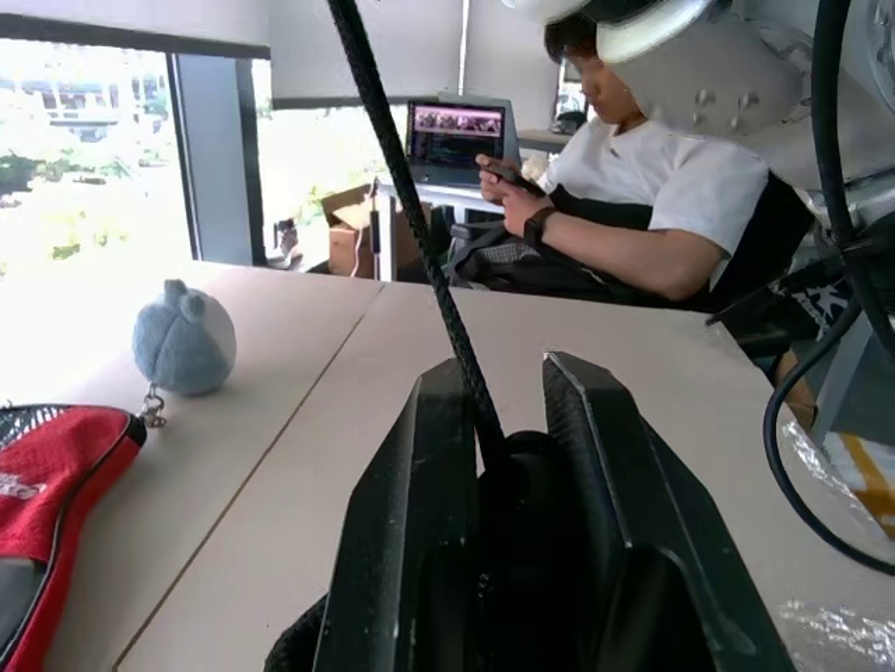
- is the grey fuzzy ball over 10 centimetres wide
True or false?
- False
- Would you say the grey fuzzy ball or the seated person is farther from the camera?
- The seated person
